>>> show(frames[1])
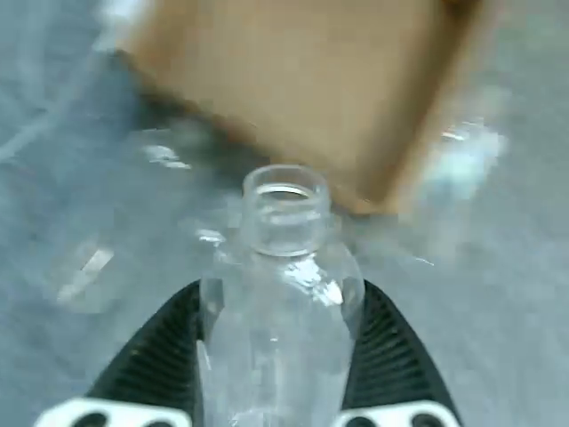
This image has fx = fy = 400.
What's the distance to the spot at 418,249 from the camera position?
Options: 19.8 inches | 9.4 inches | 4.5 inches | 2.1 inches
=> 9.4 inches
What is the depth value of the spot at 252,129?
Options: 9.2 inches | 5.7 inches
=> 9.2 inches
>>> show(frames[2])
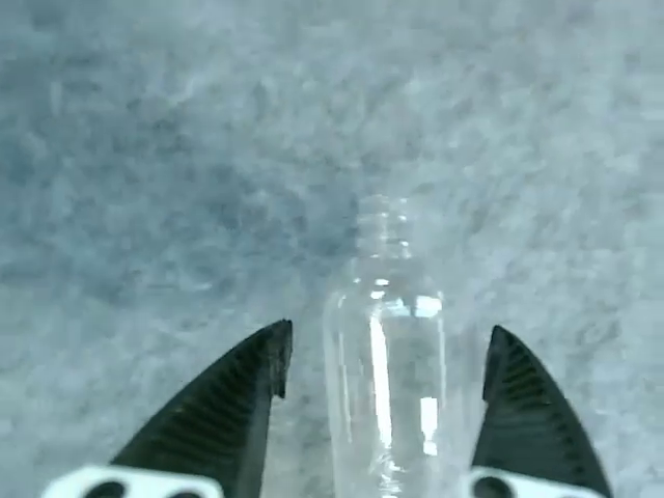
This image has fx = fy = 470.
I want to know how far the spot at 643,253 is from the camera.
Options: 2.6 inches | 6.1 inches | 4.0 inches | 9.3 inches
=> 6.1 inches
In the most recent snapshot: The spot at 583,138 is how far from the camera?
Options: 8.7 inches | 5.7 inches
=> 5.7 inches
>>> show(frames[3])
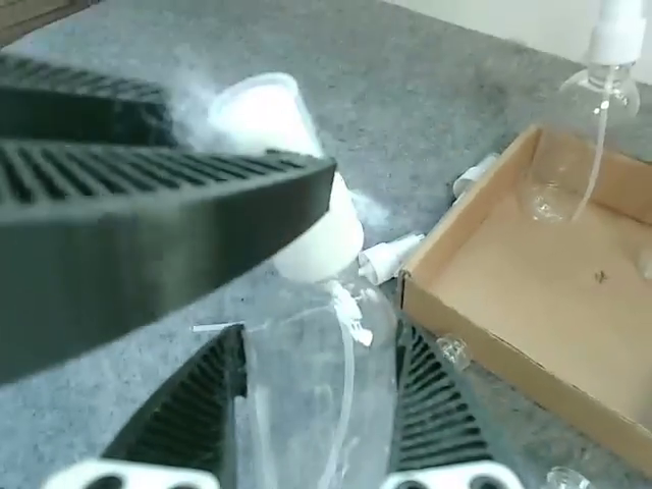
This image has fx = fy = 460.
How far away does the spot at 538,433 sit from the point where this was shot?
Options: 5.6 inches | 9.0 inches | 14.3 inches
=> 9.0 inches
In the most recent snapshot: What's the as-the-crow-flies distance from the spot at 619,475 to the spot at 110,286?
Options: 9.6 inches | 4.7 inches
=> 9.6 inches
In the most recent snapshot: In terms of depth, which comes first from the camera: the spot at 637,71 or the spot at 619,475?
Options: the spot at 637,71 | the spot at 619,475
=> the spot at 619,475
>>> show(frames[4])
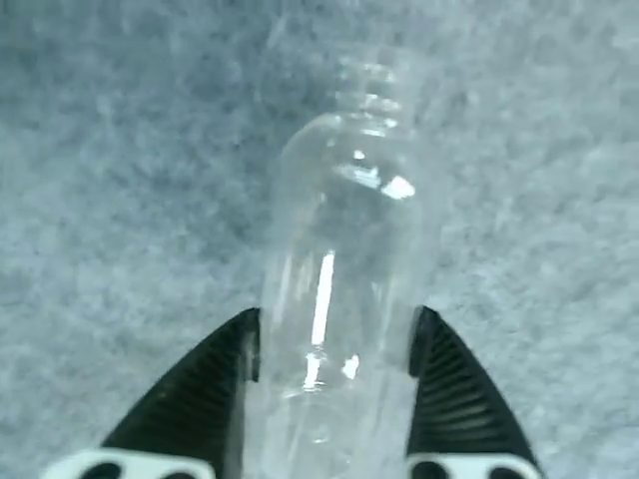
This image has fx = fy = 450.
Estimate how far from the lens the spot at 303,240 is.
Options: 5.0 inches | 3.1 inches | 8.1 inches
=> 5.0 inches
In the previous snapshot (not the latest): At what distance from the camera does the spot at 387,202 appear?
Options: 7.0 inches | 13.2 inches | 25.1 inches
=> 13.2 inches
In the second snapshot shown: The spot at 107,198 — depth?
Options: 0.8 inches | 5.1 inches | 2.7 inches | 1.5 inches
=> 5.1 inches
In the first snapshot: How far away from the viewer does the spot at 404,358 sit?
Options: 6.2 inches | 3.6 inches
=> 3.6 inches
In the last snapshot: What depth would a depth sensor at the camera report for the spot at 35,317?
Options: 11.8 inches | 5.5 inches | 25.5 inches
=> 5.5 inches
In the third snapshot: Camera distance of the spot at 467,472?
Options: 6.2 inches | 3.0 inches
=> 3.0 inches
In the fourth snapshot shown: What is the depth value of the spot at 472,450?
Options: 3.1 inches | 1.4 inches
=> 3.1 inches
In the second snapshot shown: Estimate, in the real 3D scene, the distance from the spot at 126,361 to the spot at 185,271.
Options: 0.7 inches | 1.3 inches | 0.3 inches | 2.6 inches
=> 1.3 inches
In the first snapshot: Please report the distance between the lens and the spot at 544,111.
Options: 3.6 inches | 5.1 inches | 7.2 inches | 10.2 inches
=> 10.2 inches
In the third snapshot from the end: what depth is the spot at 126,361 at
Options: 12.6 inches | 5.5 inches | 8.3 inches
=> 5.5 inches
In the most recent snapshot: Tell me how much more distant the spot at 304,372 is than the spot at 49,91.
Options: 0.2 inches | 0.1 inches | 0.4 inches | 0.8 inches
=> 0.8 inches
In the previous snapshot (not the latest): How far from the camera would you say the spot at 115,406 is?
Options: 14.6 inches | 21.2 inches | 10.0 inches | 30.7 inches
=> 10.0 inches
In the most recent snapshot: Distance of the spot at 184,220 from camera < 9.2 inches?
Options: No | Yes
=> Yes
